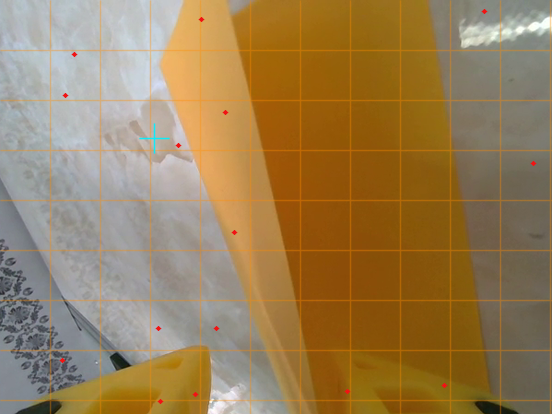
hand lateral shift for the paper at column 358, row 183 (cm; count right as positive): 2.2
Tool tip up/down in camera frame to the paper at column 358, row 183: up
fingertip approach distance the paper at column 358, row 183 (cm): 1.6
